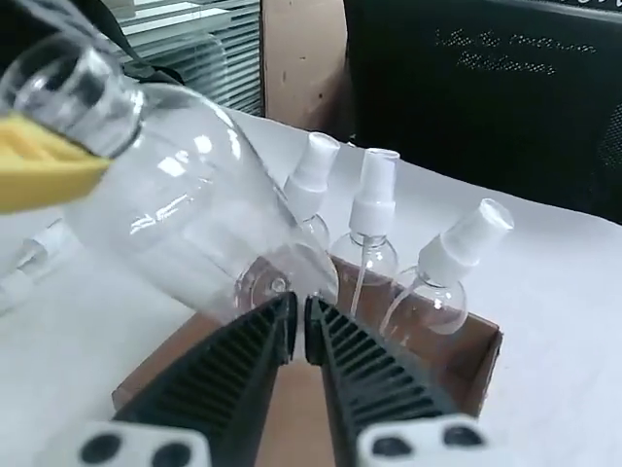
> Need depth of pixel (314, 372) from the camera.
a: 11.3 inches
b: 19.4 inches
a: 11.3 inches
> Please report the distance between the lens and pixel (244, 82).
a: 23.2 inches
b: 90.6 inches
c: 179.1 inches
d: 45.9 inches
d: 45.9 inches
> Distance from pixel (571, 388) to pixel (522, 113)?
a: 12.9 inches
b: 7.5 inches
a: 12.9 inches
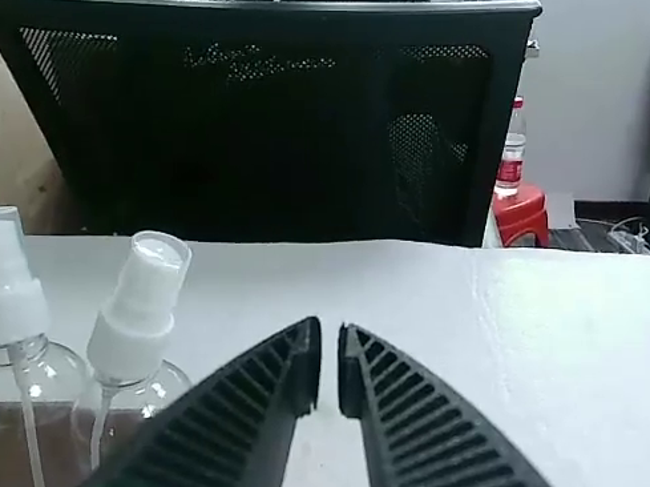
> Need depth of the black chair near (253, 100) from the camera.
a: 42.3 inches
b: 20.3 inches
b: 20.3 inches
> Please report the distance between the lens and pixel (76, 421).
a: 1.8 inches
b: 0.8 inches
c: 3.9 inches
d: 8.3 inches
d: 8.3 inches
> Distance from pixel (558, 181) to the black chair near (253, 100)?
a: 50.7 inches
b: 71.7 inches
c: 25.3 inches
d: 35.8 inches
b: 71.7 inches
